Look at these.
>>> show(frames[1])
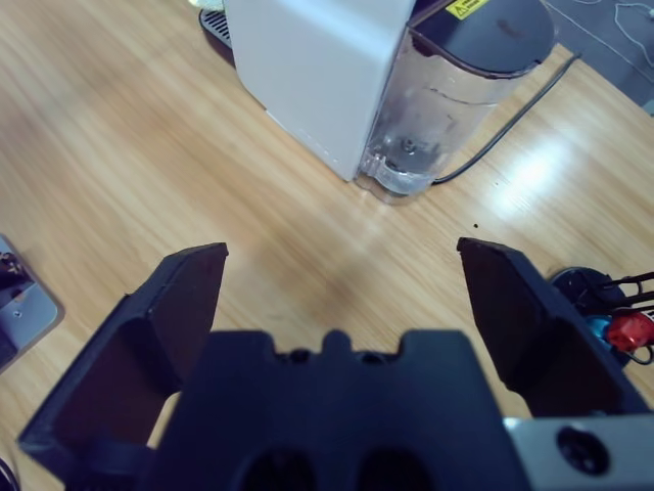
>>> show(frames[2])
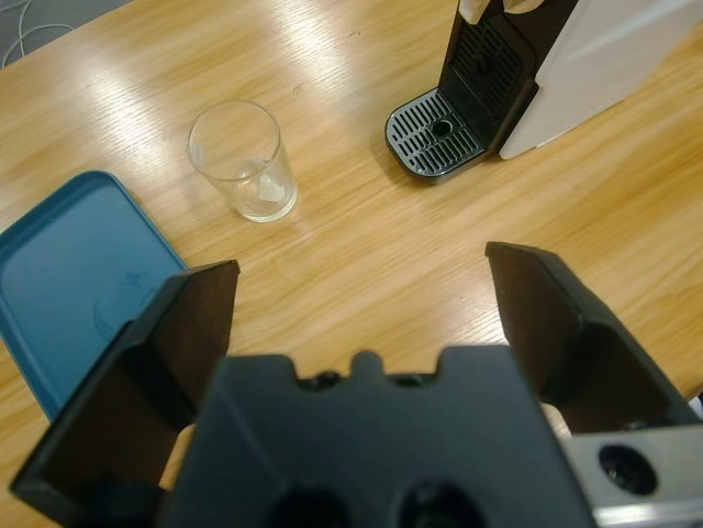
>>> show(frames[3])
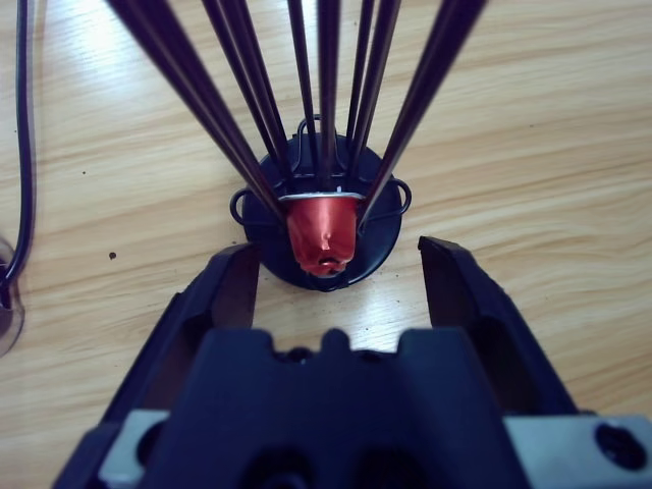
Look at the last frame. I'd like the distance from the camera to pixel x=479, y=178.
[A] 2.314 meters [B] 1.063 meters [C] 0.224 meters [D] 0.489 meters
C
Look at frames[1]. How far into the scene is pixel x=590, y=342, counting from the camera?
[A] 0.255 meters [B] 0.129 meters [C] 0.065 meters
C
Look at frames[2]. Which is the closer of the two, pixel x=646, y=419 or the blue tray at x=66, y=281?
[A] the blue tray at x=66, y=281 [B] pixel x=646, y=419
B
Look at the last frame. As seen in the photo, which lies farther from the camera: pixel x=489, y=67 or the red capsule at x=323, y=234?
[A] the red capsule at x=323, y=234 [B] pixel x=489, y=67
B
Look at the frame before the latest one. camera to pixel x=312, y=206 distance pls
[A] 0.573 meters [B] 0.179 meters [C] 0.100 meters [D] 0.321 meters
D
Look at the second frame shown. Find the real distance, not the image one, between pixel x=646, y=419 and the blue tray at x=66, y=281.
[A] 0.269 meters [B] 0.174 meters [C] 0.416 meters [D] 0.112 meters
C
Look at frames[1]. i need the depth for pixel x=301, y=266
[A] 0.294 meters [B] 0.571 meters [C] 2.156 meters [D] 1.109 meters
A
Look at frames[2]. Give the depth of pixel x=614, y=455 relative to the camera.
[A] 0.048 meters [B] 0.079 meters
A
